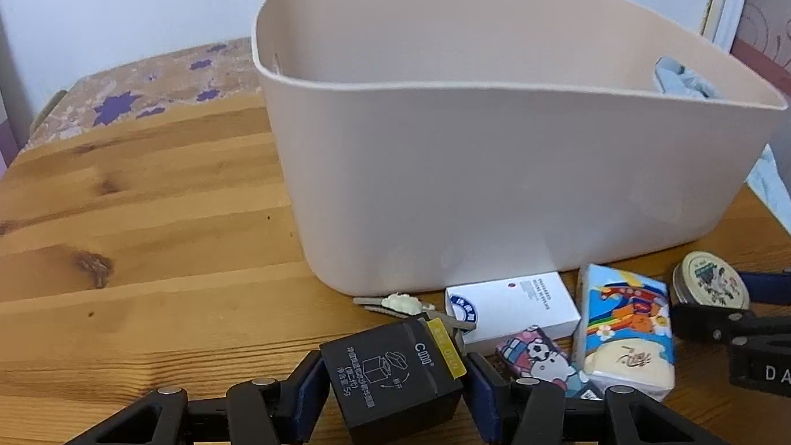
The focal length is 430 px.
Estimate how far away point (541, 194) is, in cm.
16.4
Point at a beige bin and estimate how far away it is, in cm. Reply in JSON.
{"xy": [463, 128], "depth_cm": 13.3}
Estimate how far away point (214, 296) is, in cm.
21.5
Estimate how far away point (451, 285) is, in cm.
20.6
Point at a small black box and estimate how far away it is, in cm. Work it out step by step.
Pixel: (396, 387)
Opposite edges: (336, 399), (445, 362)
Apparent size = √((445 - 336)² + (399 - 362)²) = 115 px
Real size ≈ 3.5 cm
Distance from the camera = focal length × real size / apparent size = 430 × 3.5 / 115 = 13.1 cm
